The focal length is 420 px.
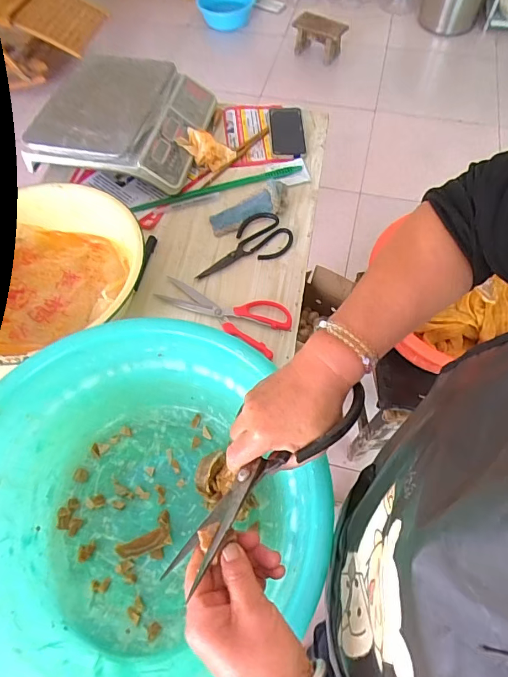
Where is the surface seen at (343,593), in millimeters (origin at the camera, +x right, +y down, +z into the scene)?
(72, 205, 338)

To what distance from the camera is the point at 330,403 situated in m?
0.35

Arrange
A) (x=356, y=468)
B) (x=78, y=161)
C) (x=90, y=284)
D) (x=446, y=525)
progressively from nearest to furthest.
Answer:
(x=446, y=525) → (x=90, y=284) → (x=78, y=161) → (x=356, y=468)

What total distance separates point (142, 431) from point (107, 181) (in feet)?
1.81

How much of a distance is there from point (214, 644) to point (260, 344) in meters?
0.45

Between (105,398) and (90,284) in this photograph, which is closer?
(105,398)

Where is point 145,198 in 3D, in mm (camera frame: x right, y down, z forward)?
(-225, -290, 874)

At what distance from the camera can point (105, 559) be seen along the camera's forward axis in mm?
557

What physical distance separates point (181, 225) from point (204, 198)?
8.3cm

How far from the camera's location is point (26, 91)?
204.8 centimetres

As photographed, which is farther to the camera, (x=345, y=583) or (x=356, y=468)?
(x=356, y=468)

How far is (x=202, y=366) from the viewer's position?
1.893 feet

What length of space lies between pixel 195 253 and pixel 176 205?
0.426 ft

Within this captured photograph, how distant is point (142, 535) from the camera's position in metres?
0.57

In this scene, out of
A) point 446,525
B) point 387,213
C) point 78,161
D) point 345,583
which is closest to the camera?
point 446,525

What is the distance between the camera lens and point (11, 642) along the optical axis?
1.434ft

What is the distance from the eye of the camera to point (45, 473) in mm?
579

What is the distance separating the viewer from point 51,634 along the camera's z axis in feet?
1.57

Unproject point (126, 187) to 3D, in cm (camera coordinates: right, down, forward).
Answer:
(-27.1, -32.0, 89.2)

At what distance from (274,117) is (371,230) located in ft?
2.97

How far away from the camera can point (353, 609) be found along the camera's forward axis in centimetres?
31.6

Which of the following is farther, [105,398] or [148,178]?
[148,178]

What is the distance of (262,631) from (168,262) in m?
0.63
